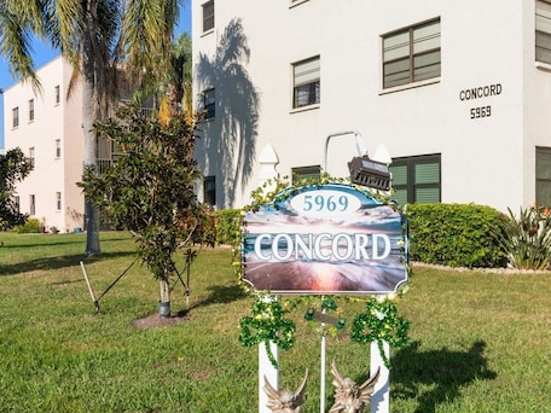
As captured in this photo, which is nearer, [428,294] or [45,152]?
[428,294]

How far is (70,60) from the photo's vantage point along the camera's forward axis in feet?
47.2

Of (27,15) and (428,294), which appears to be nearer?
(428,294)

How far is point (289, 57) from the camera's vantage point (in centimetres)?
1620

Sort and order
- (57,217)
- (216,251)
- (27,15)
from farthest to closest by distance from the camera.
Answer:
(57,217), (216,251), (27,15)

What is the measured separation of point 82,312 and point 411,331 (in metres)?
4.46

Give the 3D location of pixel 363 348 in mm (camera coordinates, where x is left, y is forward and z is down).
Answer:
(-886, 5543, 1434)

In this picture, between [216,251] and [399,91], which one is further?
[216,251]

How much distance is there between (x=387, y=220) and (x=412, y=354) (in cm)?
277

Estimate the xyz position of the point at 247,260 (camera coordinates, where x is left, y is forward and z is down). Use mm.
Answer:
(153, 3040, 294)

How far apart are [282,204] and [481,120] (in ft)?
30.6

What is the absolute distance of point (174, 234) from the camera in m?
7.26

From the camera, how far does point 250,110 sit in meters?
18.0

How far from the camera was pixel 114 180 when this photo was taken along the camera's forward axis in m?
7.05

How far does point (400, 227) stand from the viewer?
2996 millimetres

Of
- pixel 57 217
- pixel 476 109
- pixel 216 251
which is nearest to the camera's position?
pixel 476 109

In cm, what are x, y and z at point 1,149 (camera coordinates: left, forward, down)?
(1991, 4189, -418)

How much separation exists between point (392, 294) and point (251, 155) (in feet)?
50.6

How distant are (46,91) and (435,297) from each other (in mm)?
31708

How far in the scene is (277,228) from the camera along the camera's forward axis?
3.02m

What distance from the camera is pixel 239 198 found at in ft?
61.9

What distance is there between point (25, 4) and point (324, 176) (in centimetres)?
1272

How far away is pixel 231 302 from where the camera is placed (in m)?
8.38
